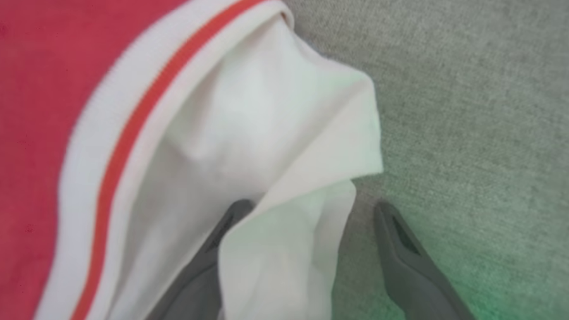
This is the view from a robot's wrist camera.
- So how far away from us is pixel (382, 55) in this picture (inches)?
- approx. 4.0 in
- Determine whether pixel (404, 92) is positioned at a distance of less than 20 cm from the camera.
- yes
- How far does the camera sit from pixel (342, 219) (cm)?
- approx. 8.8 cm
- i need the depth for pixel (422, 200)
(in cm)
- approx. 8.9 cm
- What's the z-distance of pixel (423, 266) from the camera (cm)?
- approx. 7.5 cm
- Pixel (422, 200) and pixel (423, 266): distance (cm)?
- approx. 2.1 cm
